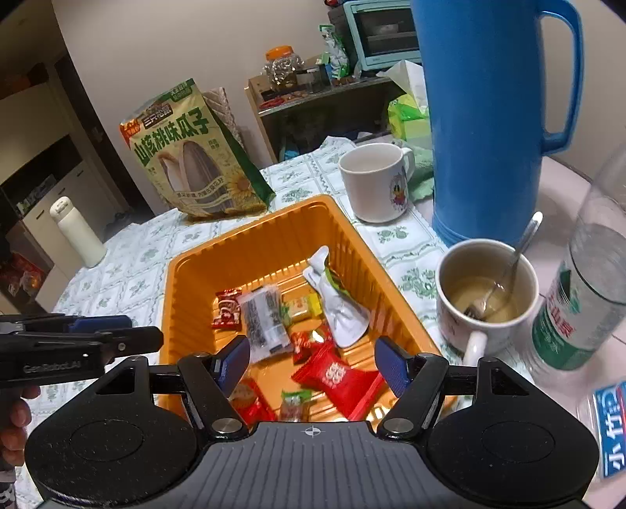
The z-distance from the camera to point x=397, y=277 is 0.303 m.
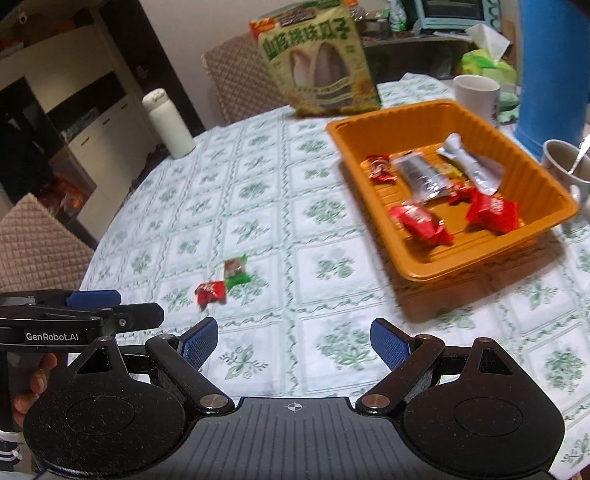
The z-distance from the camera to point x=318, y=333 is 0.246 m.
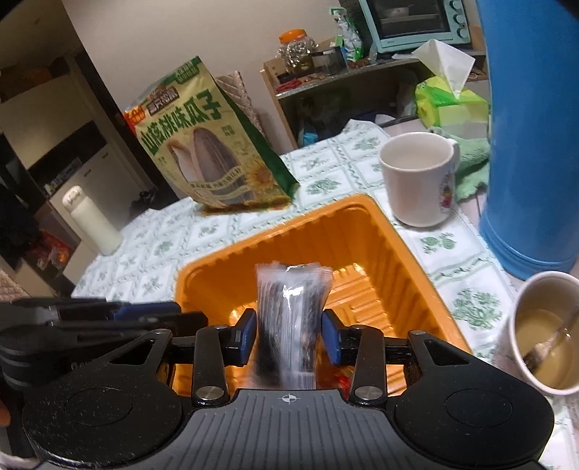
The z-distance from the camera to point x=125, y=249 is 0.527 m.
